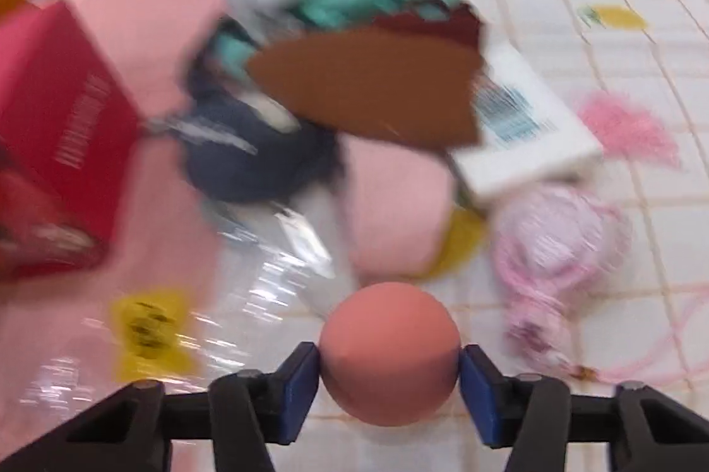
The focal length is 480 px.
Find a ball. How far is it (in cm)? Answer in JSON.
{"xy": [389, 353], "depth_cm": 12.1}
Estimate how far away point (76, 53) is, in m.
0.208
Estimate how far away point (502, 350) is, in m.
0.196
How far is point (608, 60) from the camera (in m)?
0.269
